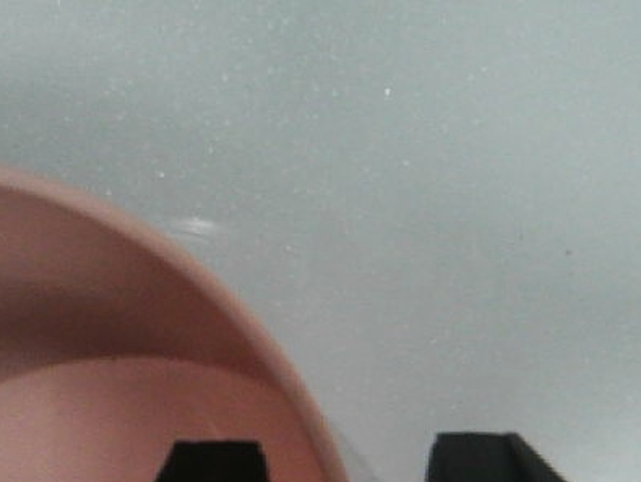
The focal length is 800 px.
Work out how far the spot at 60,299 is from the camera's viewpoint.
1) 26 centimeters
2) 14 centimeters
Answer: 2
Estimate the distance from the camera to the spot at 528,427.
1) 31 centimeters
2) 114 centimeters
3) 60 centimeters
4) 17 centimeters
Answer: 4
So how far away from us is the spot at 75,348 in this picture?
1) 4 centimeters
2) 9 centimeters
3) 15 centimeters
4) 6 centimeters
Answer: 3
